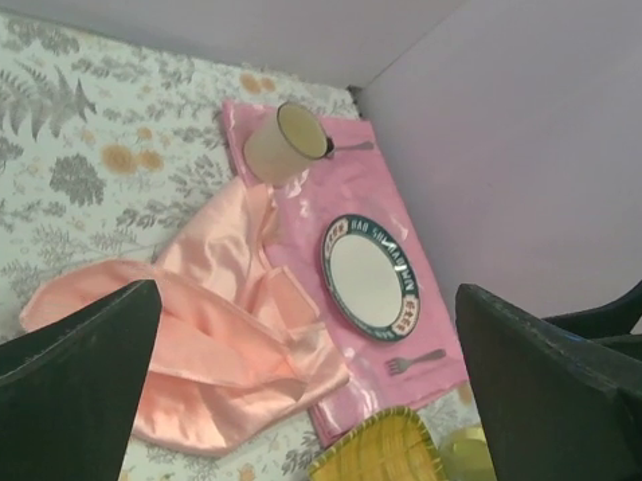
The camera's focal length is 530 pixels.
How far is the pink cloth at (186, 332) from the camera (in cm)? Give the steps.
True size ≈ 19.7 cm
Edges: (149, 264), (246, 440)
Apparent size = √((246 - 149)² + (440 - 264)²) = 201 px
Distance from the camera = focal length · true size / apparent size = 530 · 19.7 / 201 = 51.9 cm
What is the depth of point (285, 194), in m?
0.746
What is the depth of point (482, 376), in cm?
12.6
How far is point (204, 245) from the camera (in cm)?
57.7
